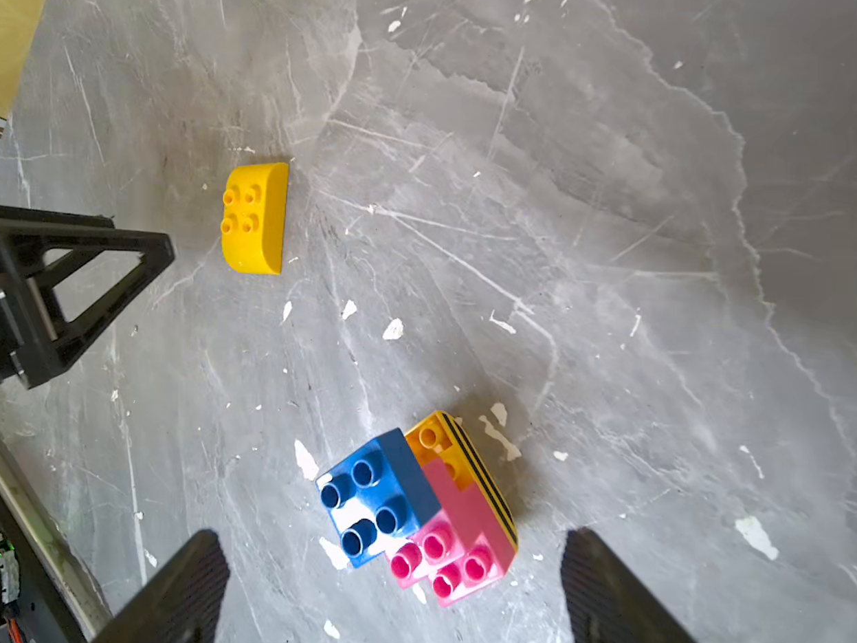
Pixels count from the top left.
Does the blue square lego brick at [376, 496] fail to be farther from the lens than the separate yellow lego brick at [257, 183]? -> Yes
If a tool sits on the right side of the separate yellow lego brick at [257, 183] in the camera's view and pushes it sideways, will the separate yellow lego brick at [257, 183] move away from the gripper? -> Yes
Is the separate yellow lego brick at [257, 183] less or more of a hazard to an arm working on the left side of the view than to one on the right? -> More
